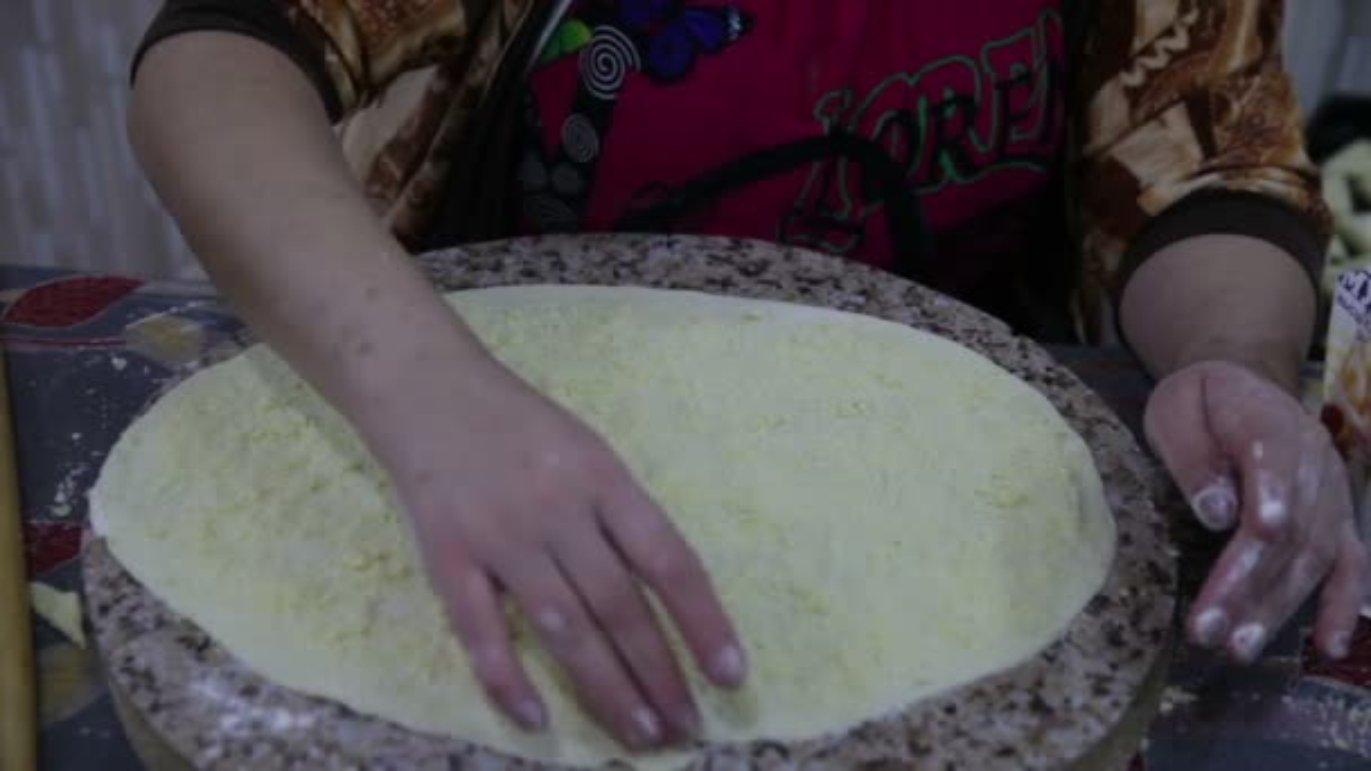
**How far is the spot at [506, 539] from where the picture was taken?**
about 76.3 cm

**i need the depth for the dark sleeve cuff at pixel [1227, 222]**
about 110.1 cm

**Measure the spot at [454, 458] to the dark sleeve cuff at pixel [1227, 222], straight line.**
about 53.0 cm

